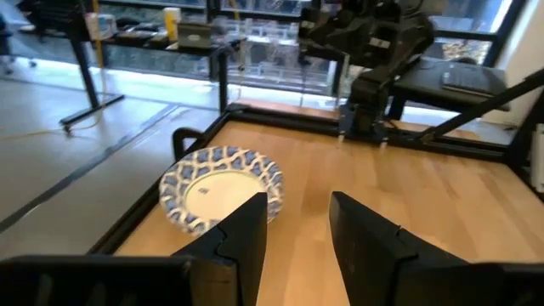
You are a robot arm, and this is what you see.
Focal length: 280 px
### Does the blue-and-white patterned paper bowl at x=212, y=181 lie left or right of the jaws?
Left.

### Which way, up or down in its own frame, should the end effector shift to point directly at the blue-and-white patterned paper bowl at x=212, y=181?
Down.

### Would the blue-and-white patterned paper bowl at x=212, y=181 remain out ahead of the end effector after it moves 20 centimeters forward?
Yes.

